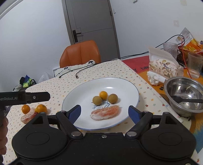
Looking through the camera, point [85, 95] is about 304 mm away.
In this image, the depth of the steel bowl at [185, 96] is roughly 195 mm.
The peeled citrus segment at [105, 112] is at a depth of 204 mm.
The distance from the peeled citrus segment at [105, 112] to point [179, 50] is 557 mm.
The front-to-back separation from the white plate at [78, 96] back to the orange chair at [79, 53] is 666 mm.
